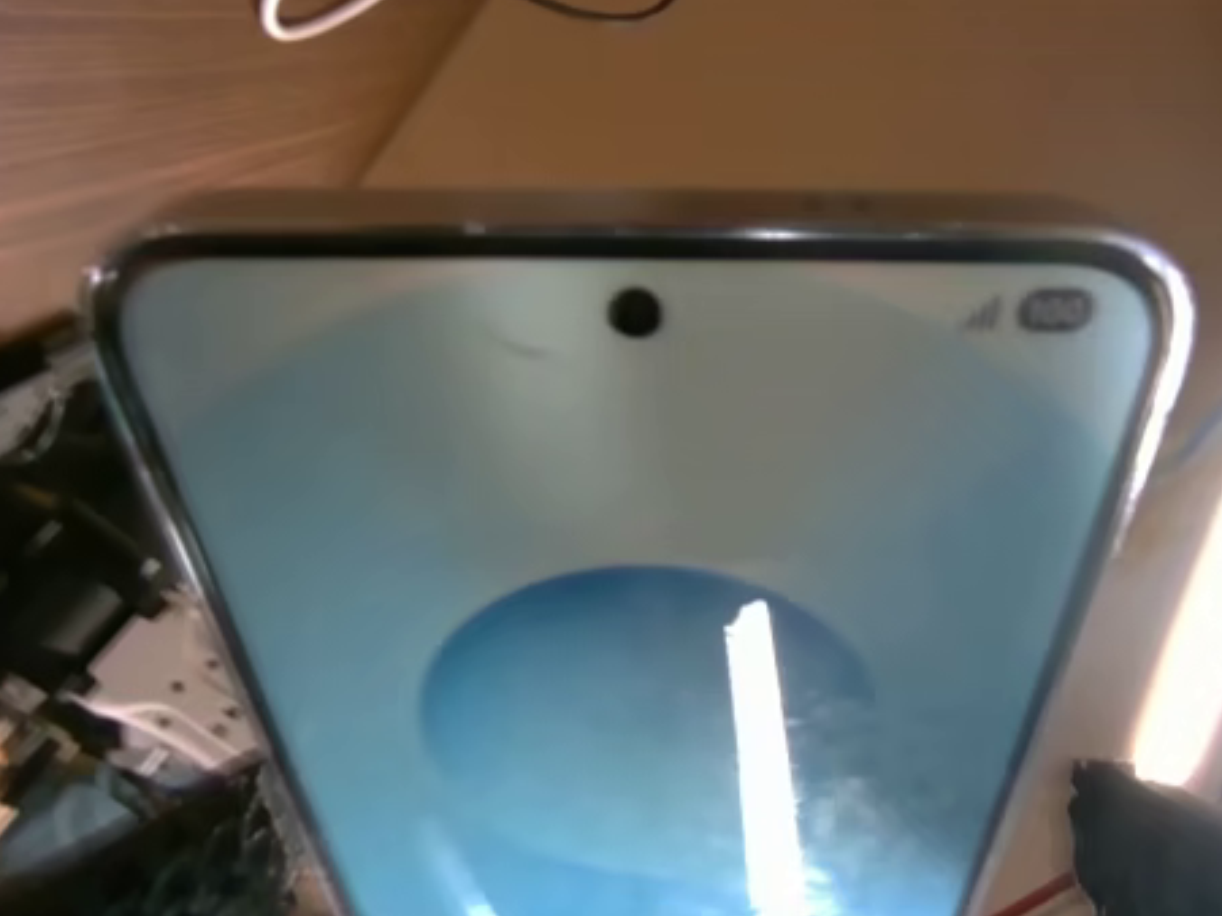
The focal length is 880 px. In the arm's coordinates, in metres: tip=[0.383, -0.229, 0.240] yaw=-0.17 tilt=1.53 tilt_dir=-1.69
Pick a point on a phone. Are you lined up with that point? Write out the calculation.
Phone: at (643, 472)
Spot straight below the gripper: (695, 796)
Error right in the image ≈ 0.028 m, ignoring height (the point only appears left of the landing spot because of the viewpoint)
Error up in the image ≈ 0.008 m
Image right, in the arm's axes = (cos(yaw), sin(yaw)) = (cos(-0.17), sin(-0.17)) = (0.986, -0.169)
Image up, in the arm's axes = (-sin(yaw), cos(yaw)) = (0.169, 0.986)
Move = error right · image right + error up · image up = 0.028 · (0.986, -0.169) + 0.008 · (0.169, 0.986) = (0.029, 0.003) m
New position = tip + move = (0.383, -0.229) + (0.029, 0.003) = (0.412, -0.226) m
Length of the move = √(0.029² + 0.003²) = 0.029 m
Lined up (within 0.02 m)? 0.029 ≥ 0.02, so no
